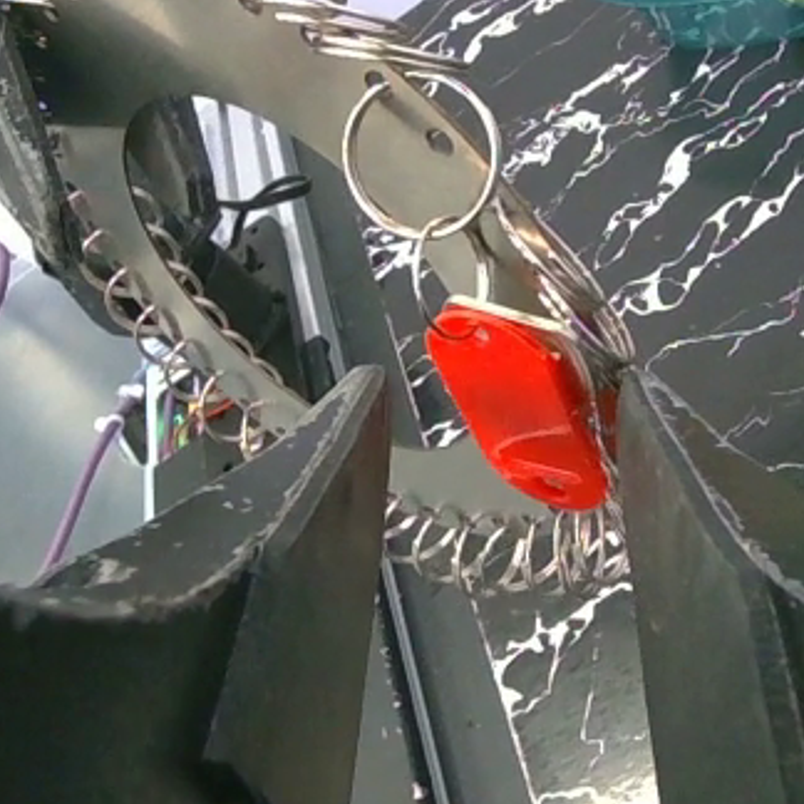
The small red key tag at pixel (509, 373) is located 1.1 centimetres from the end effector's fingertips.
